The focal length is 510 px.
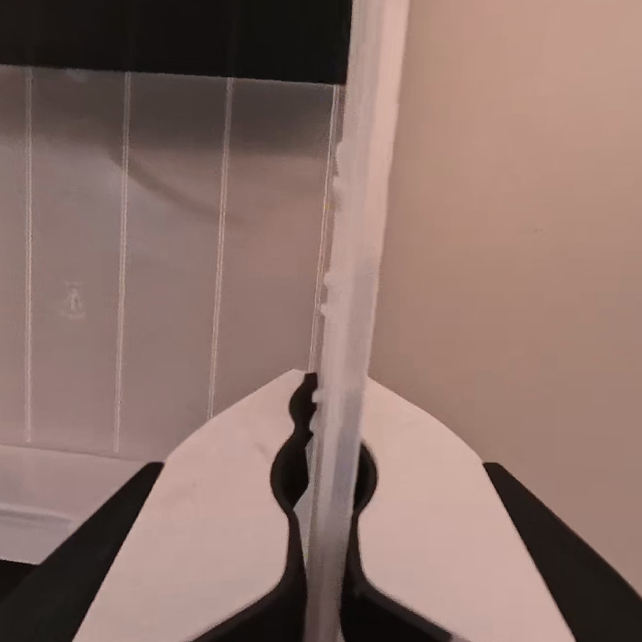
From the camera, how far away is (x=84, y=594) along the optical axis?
0.066 metres

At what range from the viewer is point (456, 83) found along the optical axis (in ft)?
0.577

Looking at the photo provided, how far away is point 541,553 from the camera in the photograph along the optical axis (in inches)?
2.83

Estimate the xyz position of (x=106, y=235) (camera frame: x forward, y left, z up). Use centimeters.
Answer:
(18.8, 7.5, 2.7)

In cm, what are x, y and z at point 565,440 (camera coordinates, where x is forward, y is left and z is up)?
(16.8, -8.3, -4.2)

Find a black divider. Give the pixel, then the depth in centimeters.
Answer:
[113, 13], 14.6 centimeters

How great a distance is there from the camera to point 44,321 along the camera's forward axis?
190mm

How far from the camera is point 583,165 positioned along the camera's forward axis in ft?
0.559

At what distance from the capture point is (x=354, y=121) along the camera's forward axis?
0.293 ft

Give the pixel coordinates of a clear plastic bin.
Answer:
(371,165)

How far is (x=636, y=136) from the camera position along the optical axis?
169 millimetres

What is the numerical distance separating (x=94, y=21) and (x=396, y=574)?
155 millimetres

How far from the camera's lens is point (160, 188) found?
0.186m
